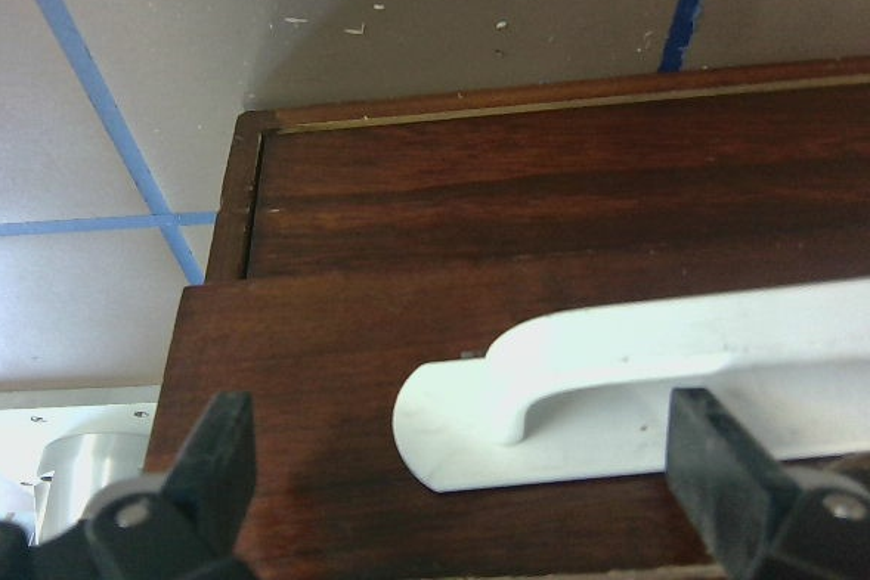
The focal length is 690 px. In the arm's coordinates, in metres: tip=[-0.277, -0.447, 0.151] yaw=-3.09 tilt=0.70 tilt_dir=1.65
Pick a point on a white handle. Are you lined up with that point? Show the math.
White handle: at (681, 337)
Where the gripper would land if lowered vertically: (458, 391)
Gap right in the picture ≈ 0.043 m
Gap up in the picture ≈ 0.024 m
Picture right, in the arm's axes = (cos(yaw), sin(yaw)) = (cos(-3.09), sin(-3.09)) = (-0.999, -0.052)
Picture up, in the arm's axes = (-sin(yaw), cos(yaw)) = (0.052, -0.999)
Move = gap right * picture right + gap up * picture up = 0.043 * (-0.999, -0.052) + 0.024 * (0.052, -0.999) = (-0.042, -0.026) m
Target = tip + move = (-0.277, -0.447) + (-0.042, -0.026) = (-0.319, -0.473) m
Distance to move = sqrt((-0.042)^2 + (-0.026)^2) = 0.049 m
Lined up (within 0.02 m)? 0.049 >= 0.02, so no
